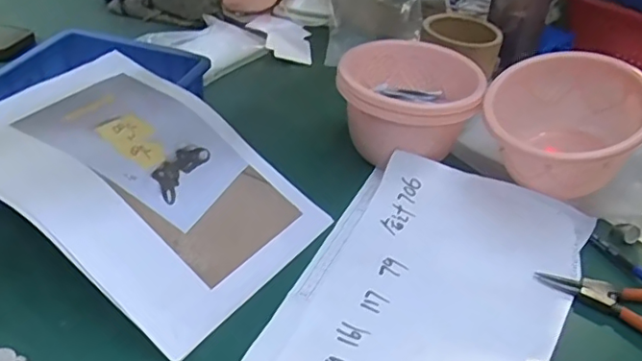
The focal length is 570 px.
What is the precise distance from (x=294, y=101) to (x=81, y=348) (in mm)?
423

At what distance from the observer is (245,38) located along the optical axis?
825 mm

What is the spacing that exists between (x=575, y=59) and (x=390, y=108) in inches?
8.08

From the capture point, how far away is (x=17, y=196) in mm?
421

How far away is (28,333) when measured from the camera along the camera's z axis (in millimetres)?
414

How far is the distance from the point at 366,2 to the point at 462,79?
0.32 metres

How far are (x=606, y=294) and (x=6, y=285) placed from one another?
498 millimetres

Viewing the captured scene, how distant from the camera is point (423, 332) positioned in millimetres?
439

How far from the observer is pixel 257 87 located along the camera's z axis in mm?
773

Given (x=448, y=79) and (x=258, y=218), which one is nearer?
(x=258, y=218)

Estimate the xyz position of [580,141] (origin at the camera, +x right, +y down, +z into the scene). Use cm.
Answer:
(28.6, -4.2, 62.2)

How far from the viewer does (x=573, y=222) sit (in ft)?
1.77

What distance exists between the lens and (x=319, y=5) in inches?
36.77

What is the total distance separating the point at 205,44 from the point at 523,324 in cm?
55.5

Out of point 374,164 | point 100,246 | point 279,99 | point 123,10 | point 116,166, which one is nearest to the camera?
point 100,246

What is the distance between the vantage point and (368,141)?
1.977ft

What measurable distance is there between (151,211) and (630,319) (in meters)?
0.41

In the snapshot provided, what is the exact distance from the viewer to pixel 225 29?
82.5 centimetres

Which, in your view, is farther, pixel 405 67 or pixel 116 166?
pixel 405 67

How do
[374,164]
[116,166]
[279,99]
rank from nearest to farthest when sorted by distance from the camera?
[116,166] → [374,164] → [279,99]

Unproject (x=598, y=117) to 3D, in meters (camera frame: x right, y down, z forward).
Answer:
(0.297, -0.067, 0.608)

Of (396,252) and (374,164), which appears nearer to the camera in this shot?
(396,252)

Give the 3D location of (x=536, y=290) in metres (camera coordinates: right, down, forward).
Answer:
(0.190, 0.097, 0.489)
